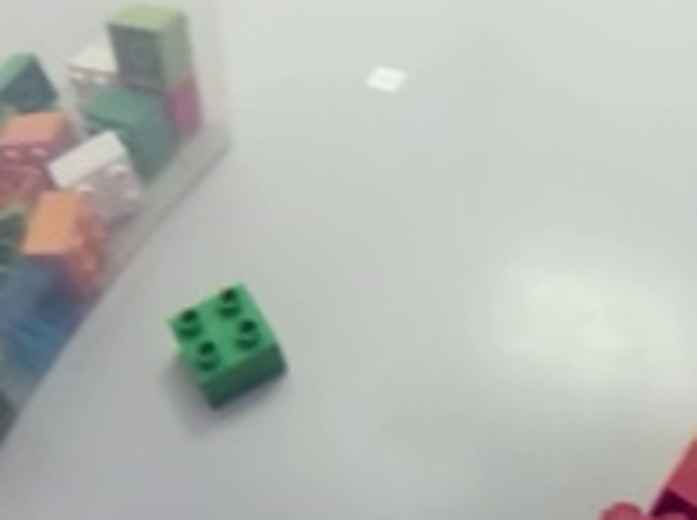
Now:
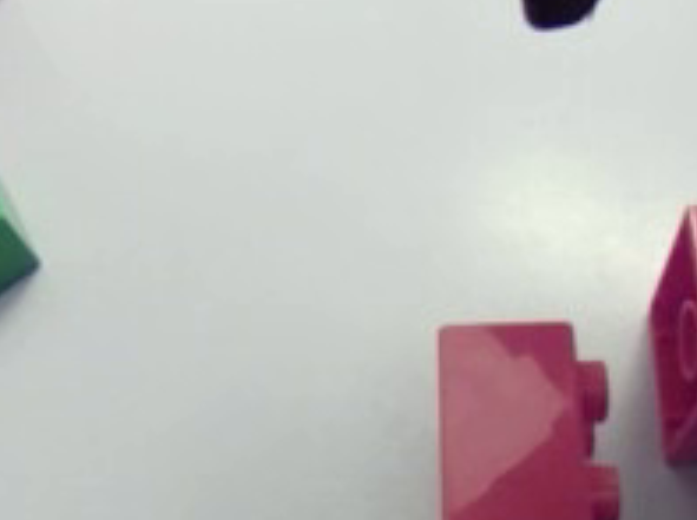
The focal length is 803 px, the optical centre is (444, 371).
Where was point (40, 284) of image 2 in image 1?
[290, 381]
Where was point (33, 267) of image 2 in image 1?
[283, 368]
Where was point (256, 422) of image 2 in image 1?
[436, 475]
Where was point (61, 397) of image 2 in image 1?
[313, 451]
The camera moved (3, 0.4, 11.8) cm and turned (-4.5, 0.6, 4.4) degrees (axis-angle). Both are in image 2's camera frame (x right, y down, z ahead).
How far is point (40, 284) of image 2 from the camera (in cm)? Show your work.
Match in image 1: (290, 381)
Lens distortion: too large to triangulate
Depth ≈ 15.7 cm
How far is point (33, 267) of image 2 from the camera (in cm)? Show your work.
Match in image 1: (283, 368)
Lens distortion: too large to triangulate
Depth ≈ 15.8 cm
